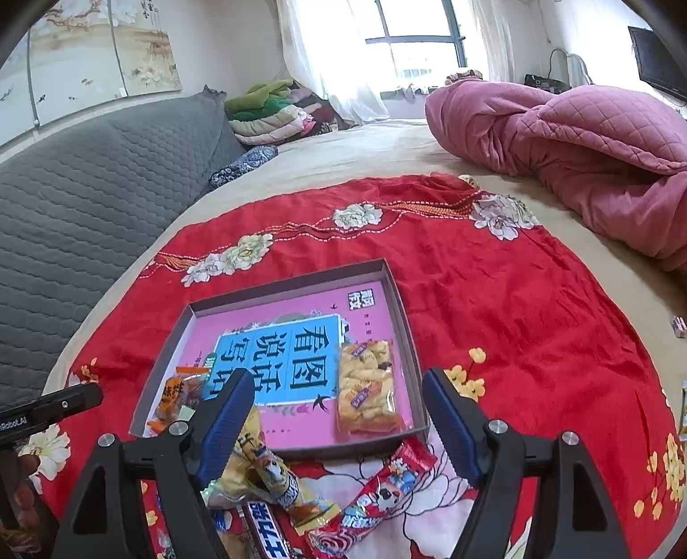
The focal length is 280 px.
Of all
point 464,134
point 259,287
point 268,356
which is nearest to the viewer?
point 268,356

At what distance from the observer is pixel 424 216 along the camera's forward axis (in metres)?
0.45

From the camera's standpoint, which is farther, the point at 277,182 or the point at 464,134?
the point at 277,182

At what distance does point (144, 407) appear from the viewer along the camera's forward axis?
0.23 metres

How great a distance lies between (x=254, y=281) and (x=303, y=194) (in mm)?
319

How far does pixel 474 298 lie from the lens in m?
0.29

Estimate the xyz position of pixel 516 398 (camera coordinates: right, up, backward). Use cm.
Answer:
(14.8, -9.8, -18.4)

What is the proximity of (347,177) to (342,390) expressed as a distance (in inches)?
25.57

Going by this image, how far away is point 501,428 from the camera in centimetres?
6.6

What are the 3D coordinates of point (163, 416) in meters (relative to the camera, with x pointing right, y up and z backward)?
(-0.186, -0.137, -0.213)

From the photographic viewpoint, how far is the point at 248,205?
26.89 inches

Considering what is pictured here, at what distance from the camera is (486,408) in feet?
0.61

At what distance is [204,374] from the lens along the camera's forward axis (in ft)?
0.82

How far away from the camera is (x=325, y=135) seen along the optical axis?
1521 mm

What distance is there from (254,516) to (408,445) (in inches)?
5.13

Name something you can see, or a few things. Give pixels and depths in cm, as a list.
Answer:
- yellow cracker packet [366, 388]: 19.7 cm
- shallow box tray [400, 318]: 27.5 cm
- yellow wrapped stick [276, 477]: 13.6 cm
- red floral cloth [522, 308]: 26.0 cm
- red cartoon-printed packet [379, 491]: 14.2 cm

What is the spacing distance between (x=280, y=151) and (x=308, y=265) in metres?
1.27

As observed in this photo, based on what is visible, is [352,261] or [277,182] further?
[277,182]
